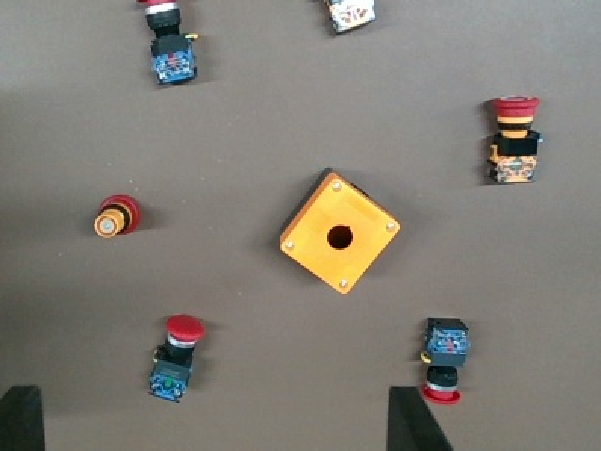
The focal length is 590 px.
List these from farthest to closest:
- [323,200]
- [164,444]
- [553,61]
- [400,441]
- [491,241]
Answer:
[164,444] → [491,241] → [553,61] → [323,200] → [400,441]

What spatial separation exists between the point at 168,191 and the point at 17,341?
0.732 ft

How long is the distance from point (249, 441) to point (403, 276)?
237 millimetres

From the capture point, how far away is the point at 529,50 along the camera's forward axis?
0.53m

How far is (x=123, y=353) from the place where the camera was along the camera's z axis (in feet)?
1.93

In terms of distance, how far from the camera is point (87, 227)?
55.4 cm

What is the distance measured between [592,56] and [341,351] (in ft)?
1.18

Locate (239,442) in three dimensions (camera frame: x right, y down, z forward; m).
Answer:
(-0.064, 0.227, 0.617)

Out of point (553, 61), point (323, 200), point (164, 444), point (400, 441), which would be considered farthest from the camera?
point (164, 444)

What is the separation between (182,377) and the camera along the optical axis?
56.8cm

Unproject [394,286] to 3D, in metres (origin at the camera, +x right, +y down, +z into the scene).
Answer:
(0.091, 0.059, 0.581)

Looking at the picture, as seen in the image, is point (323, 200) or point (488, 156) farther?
point (488, 156)

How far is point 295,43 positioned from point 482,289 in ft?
0.97

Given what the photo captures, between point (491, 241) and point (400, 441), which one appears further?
point (491, 241)

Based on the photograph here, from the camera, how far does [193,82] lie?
0.52 meters

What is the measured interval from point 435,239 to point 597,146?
0.560 feet

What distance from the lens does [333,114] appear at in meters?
0.54

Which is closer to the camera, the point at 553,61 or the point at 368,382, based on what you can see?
the point at 553,61

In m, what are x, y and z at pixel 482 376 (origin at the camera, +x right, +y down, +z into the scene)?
(0.183, 0.152, 0.609)

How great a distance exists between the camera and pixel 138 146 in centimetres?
53.6

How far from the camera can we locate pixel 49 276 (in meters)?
0.56

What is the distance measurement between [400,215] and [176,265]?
8.68 inches

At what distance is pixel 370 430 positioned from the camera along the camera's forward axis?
2.033 feet
